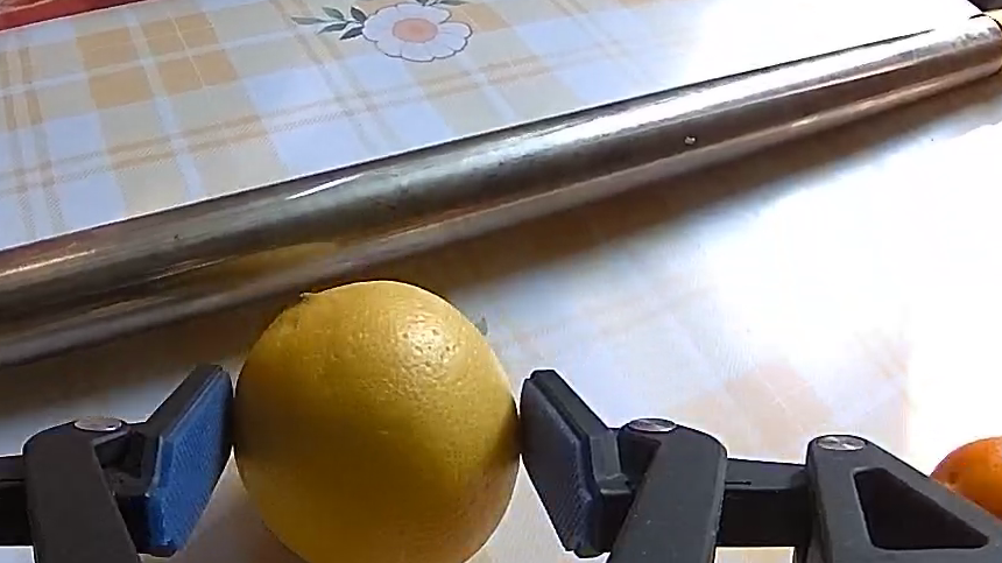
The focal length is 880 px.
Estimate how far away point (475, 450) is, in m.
0.133
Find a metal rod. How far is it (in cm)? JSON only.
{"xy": [68, 293], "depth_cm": 18.9}
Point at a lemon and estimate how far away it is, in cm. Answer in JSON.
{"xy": [372, 402], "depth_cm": 13.2}
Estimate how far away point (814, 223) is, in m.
0.258
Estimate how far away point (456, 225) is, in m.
0.225
